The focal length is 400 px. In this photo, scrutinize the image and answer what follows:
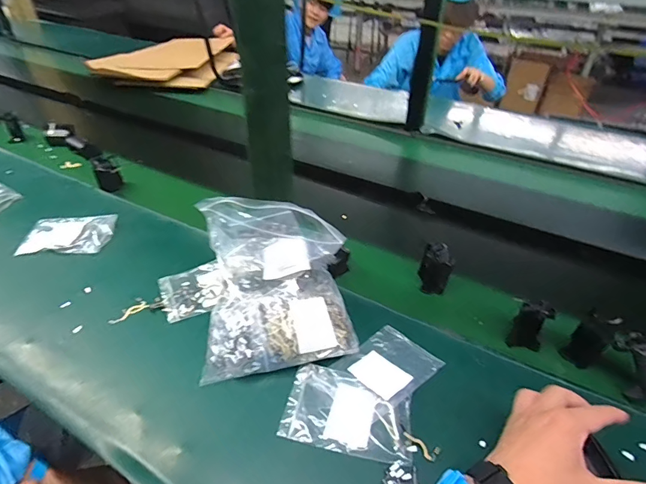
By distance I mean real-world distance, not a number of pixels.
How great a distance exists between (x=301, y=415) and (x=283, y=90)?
15.08 inches

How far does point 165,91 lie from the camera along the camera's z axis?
1332mm

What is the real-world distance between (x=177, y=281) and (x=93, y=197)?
0.33m

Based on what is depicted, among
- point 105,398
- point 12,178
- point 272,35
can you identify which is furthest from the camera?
point 12,178

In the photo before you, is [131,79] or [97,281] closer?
[97,281]

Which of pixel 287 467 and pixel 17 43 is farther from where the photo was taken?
pixel 17 43

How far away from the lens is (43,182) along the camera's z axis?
2.841ft

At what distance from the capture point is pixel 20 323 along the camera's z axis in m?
0.58

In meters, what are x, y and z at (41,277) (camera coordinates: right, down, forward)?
(-0.462, 0.057, 0.658)

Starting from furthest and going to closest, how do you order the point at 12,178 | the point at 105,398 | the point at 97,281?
the point at 12,178 > the point at 97,281 > the point at 105,398

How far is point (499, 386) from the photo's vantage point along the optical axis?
0.51 meters

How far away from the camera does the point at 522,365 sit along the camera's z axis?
1.740 feet

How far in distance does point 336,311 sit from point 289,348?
85 millimetres

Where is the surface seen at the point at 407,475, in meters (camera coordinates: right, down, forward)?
(0.090, 0.248, 0.427)

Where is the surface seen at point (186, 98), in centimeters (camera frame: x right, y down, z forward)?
(-43.4, -45.6, 127.7)

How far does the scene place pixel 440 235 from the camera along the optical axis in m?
0.80

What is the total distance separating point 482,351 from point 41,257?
729 millimetres

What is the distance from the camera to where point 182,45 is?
1.61 m

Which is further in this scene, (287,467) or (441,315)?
(441,315)

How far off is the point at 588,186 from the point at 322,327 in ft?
2.40

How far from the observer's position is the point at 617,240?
840mm

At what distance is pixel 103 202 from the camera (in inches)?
31.64

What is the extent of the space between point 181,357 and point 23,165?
2.319 feet
